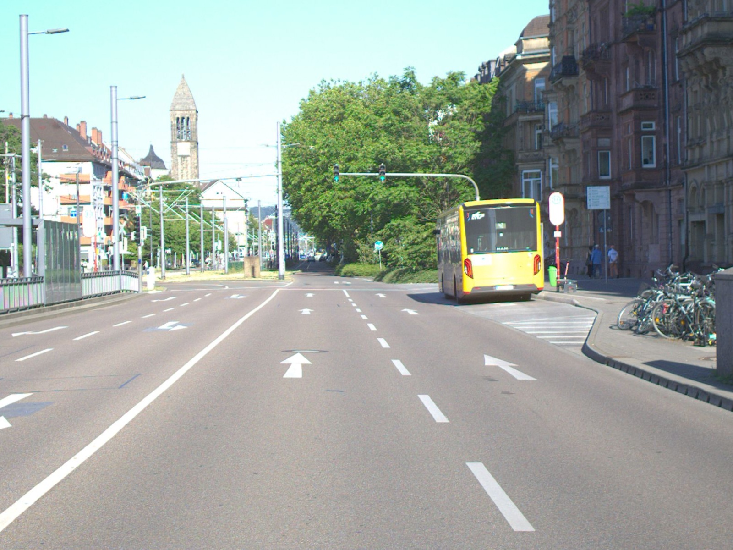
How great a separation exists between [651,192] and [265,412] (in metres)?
57.2

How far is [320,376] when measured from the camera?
20683mm

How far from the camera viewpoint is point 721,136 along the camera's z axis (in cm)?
6215

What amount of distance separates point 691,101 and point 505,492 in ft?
197

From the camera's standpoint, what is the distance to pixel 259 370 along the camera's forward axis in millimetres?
21564

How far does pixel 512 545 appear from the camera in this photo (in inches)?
339

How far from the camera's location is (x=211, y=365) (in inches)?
884

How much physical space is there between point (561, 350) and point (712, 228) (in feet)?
136

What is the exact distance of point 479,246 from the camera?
4897 cm

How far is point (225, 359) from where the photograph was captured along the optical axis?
23576mm

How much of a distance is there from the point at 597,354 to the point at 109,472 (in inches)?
607

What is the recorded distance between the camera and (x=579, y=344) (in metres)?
28.3

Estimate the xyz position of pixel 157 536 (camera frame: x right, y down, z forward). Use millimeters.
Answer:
(-1167, 1451, 8748)

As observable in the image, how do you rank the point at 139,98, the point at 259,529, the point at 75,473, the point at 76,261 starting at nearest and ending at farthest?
1. the point at 259,529
2. the point at 75,473
3. the point at 76,261
4. the point at 139,98

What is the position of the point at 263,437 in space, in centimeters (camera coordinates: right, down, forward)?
(-90, 141, 1369)

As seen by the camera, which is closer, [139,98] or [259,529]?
[259,529]

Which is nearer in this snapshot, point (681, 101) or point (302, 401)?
point (302, 401)

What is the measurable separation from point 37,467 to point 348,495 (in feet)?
9.19

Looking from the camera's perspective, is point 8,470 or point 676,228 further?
point 676,228

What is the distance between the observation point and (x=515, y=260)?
160ft

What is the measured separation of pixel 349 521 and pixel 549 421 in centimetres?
629

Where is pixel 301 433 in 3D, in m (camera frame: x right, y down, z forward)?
(-0.59, 1.41, 14.08)

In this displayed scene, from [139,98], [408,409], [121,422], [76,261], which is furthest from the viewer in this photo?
[139,98]
